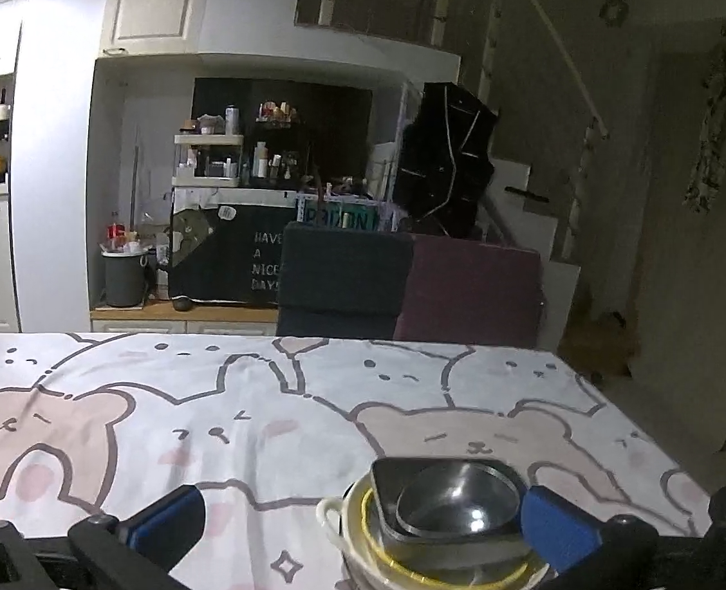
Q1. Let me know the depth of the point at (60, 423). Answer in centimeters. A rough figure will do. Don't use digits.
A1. Fifty centimetres.

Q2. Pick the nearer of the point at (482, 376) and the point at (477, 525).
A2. The point at (477, 525).

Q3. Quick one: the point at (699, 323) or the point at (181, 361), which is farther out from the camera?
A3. The point at (699, 323).

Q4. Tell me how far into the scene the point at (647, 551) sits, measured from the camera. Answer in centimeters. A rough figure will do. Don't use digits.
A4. Seven centimetres.

